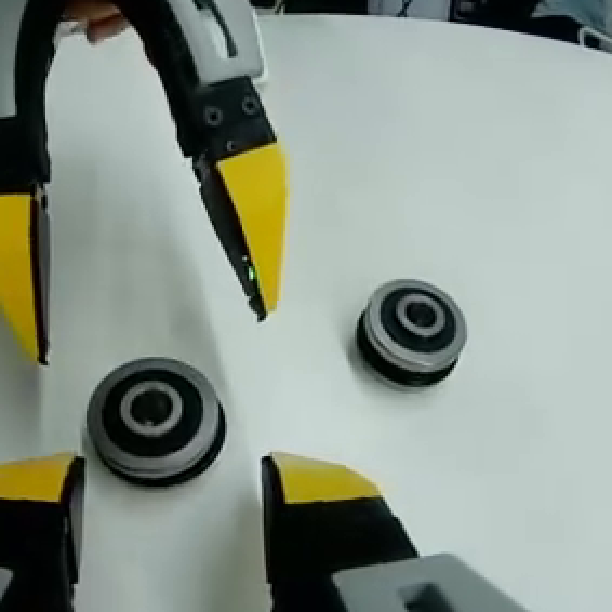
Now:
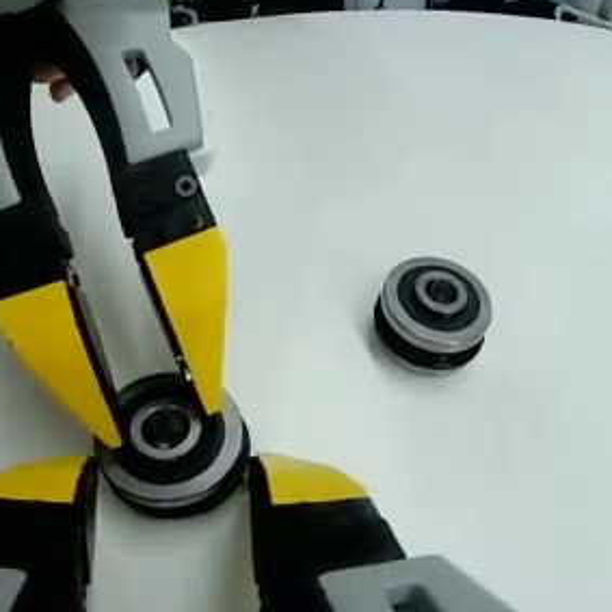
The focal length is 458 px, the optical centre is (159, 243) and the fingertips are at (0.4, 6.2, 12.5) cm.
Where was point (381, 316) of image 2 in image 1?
[363, 333]
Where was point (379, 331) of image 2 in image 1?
[360, 347]
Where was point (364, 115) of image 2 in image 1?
[374, 128]
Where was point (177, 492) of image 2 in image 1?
[159, 464]
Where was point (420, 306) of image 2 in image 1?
[400, 327]
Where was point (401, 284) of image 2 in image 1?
[384, 304]
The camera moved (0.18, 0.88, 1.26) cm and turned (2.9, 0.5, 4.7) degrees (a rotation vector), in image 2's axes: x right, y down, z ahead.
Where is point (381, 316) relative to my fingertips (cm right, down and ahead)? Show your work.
Same point in image 1: (363, 333)
Lens distortion: too large to triangulate
Depth ≈ 14.1 cm
Right of the camera ≈ 7.5 cm
Down from the camera ≈ 2.5 cm
Offset = (right, down, depth) − fingertips = (7.5, 2.5, 14.1) − (0.4, 6.2, 12.5) = (7.1, -3.7, 1.6) cm
Between the fingers? no
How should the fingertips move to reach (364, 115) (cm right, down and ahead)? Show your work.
Same point in image 1: (374, 128)
Lens distortion: too large to triangulate
Depth ≈ 28.3 cm
Right of the camera ≈ 14.0 cm
Down from the camera ≈ -8.7 cm
Offset = (right, down, depth) − fingertips = (14.0, -8.7, 28.3) − (0.4, 6.2, 12.5) = (13.6, -14.9, 15.8) cm
Between the fingers? no
